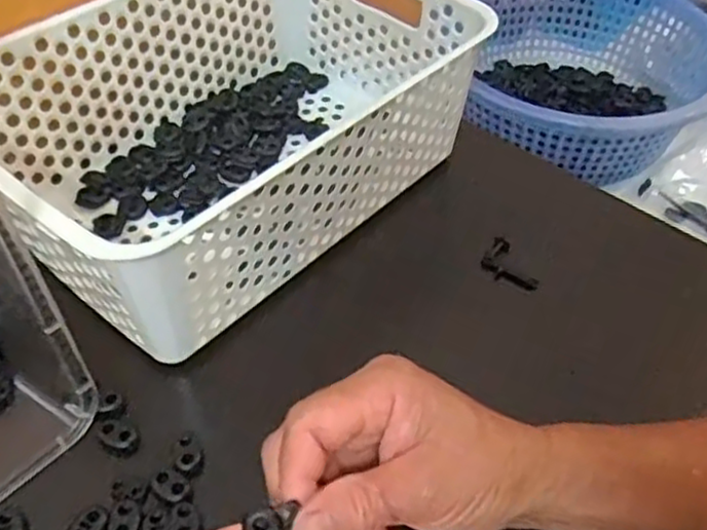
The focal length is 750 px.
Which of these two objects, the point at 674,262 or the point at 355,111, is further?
the point at 355,111

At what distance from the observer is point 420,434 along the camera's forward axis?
0.288 metres

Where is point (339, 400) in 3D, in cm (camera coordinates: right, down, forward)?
(-0.5, 5.2, 29.2)

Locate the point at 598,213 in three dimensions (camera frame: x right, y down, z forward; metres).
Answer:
(0.171, -0.036, 0.512)

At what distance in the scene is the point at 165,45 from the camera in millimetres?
533

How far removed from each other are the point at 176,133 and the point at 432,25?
20.2cm

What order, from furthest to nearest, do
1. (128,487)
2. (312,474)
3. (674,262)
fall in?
(674,262)
(128,487)
(312,474)

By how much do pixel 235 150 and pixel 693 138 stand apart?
1.340 ft

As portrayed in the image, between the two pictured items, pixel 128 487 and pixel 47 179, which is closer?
pixel 128 487

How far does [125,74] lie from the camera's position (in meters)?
0.516

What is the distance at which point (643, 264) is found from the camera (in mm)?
496

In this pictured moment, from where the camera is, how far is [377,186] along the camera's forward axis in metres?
0.485

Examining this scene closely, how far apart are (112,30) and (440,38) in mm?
222

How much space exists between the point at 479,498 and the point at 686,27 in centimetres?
59.7

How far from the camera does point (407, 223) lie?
514mm

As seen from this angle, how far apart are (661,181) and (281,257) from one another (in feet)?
1.249

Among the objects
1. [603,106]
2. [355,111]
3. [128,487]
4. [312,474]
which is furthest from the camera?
[603,106]

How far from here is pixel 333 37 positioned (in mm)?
596

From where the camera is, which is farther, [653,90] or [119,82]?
[653,90]

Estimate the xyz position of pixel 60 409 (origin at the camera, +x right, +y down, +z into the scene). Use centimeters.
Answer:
(-15.0, 7.4, 39.4)

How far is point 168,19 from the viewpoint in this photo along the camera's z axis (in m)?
0.525

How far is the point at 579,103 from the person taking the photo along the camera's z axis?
0.721m

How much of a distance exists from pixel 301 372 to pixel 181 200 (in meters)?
0.148
